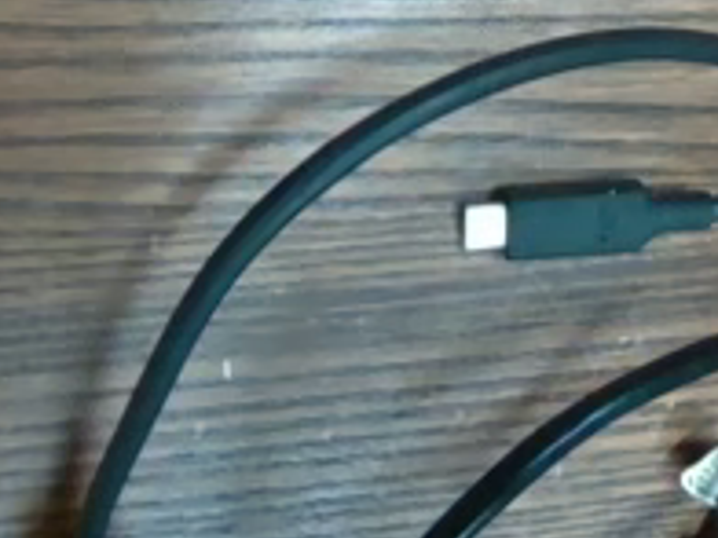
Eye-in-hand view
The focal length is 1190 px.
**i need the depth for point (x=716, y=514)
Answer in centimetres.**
21

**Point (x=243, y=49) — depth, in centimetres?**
18

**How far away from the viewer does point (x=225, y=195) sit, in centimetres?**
18

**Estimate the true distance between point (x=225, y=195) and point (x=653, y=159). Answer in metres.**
0.07

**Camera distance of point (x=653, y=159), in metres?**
0.19

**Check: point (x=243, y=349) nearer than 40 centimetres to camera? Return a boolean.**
True

